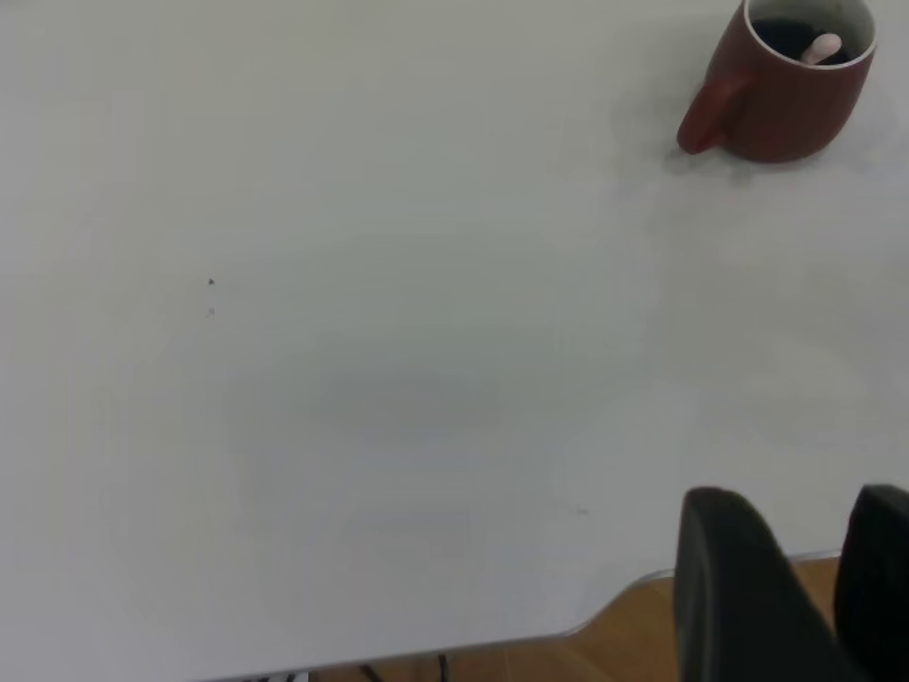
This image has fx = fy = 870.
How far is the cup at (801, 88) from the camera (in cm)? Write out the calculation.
True span ≈ 8.8 cm
Edges: (715, 49), (851, 111)
Span in pixels = √((851 − 715)² + (111 − 49)²) = 149 px
Distance = focal length × true span ÷ span in pixels = 870 × 8.8 ÷ 149 = 51.4 cm
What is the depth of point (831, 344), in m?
0.51
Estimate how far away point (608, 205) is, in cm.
55.5
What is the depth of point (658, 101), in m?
0.59
